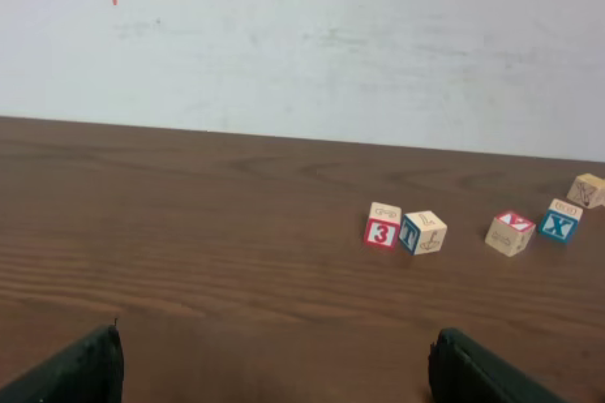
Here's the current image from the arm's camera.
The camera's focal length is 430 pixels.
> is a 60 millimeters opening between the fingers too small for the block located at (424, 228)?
Nope.
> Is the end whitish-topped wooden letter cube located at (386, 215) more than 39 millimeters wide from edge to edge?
Nope.
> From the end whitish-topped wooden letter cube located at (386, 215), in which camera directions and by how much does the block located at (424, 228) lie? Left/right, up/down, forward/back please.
32 millimeters to the right, then 12 millimeters down, then 11 millimeters back.
